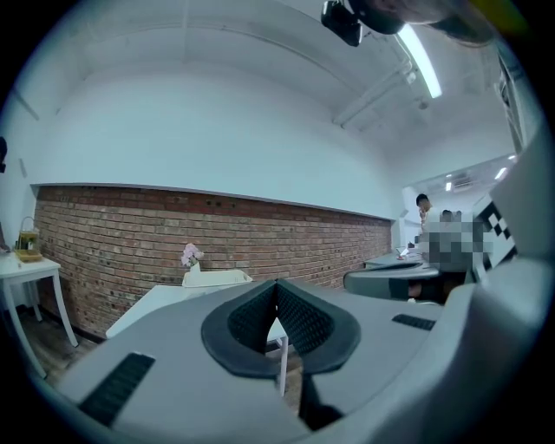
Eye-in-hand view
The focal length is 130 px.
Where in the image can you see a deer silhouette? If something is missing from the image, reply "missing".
missing
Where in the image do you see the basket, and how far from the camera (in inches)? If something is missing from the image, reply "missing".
(215, 278), 29.6 in
